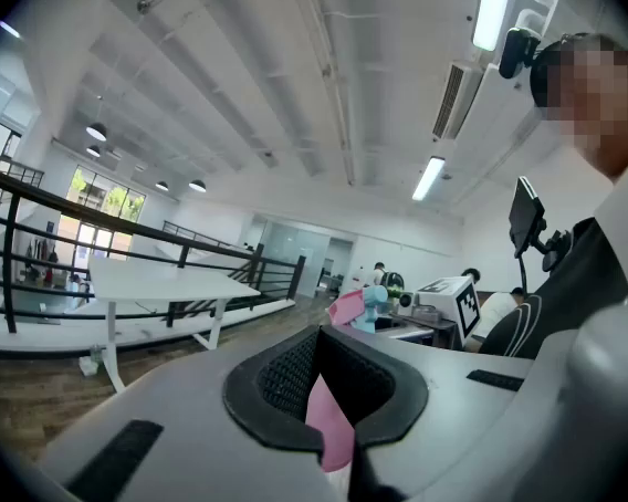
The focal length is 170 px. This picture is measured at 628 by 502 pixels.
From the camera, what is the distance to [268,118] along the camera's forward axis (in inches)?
125.33

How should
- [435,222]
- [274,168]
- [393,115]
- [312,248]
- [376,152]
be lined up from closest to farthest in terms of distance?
[393,115] → [376,152] → [435,222] → [274,168] → [312,248]

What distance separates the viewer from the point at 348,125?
2.47 meters

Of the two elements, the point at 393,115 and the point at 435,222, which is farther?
the point at 435,222

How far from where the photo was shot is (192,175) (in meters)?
6.40

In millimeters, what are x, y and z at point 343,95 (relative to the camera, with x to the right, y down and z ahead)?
(437, -2300, 1909)

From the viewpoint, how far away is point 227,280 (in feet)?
5.38

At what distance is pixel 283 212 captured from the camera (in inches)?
203.77

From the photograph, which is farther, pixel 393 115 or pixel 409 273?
pixel 409 273

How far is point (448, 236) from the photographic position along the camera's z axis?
3.68 meters

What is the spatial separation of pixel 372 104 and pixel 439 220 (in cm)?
333.8

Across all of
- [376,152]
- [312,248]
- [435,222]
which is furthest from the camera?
[312,248]

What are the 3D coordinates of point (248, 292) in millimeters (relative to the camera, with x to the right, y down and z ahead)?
(-612, 390, 1482)

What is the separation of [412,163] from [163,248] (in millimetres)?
9598

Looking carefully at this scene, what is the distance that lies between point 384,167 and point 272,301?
434.1 centimetres

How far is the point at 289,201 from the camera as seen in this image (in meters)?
5.19

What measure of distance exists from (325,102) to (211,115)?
3.09 m

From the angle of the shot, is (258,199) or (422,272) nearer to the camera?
(422,272)

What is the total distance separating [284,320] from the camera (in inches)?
129.26

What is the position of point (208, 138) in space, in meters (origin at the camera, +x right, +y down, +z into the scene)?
(-3.327, -3.521, 4.130)

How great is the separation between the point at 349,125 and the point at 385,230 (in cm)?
272.2

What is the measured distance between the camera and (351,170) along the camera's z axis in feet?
12.74

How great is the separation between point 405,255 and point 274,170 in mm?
5014
